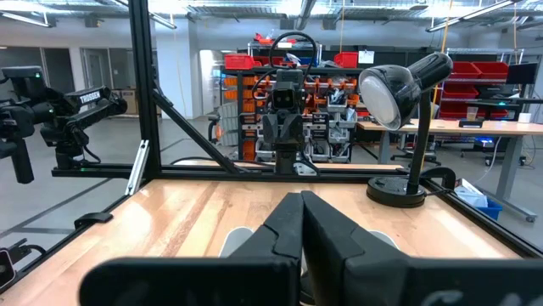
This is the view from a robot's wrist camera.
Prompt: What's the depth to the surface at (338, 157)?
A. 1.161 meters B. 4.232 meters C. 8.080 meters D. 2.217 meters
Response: D.

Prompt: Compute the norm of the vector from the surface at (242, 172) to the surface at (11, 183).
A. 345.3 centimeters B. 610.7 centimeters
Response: A.

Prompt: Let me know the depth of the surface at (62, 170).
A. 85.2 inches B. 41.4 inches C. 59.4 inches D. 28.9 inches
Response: D.

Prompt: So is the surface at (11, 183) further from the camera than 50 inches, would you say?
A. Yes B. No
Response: A.

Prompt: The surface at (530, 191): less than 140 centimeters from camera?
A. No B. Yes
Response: A.

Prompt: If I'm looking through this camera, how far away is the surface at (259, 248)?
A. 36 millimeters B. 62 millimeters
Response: B.

